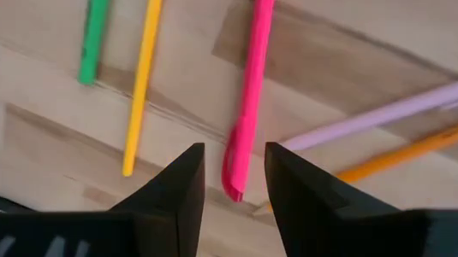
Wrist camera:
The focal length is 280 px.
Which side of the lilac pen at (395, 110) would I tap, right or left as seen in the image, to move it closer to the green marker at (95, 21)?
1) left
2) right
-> 2
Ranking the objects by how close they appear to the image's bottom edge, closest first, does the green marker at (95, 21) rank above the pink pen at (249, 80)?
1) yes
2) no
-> 2
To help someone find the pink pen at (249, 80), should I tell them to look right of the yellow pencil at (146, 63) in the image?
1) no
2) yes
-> 2
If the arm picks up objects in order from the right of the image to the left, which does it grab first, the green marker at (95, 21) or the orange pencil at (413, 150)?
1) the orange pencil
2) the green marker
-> 1
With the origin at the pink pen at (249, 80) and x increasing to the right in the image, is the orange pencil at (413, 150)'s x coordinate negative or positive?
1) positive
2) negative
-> 1
